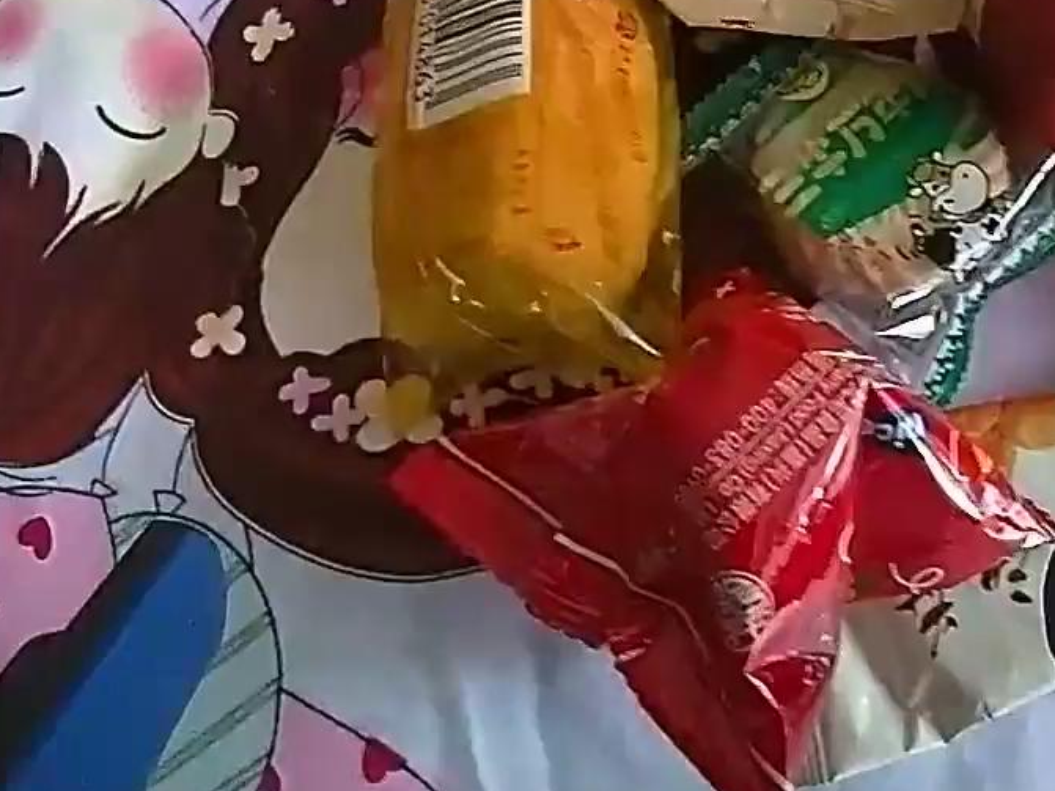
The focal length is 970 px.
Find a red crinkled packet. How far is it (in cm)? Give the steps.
Pixel: (683, 524)
Opposite edges: (589, 643), (862, 354)
Size in pixels = sqrt((862 - 589)^2 + (643 - 354)^2) = 398 px
True size ≈ 5.0 cm
Depth = focal length * true size / size in pixels = 970 * 5.0 / 398 = 12.2 cm
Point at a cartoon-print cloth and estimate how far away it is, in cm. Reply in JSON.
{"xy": [2, 269], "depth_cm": 19.8}
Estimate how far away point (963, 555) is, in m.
0.13
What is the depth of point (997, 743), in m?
0.15
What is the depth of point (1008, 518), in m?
0.13
